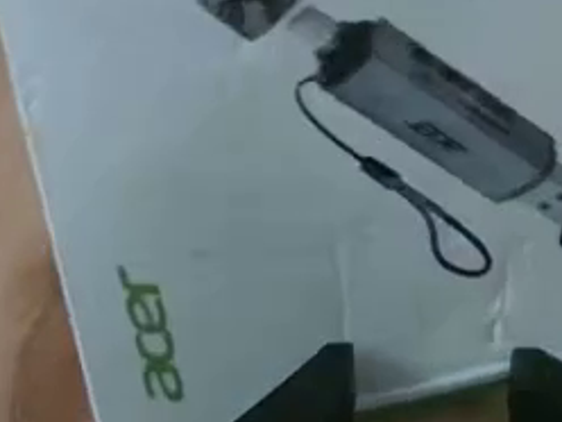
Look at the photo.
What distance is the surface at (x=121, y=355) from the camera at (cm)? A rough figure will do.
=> 10
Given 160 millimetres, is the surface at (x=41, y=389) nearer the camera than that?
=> Yes
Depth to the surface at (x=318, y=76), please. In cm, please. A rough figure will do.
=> 10
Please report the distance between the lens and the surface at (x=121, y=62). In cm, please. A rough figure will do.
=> 10
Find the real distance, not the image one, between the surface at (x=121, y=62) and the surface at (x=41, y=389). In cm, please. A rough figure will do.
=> 5
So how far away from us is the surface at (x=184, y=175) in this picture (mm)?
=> 99
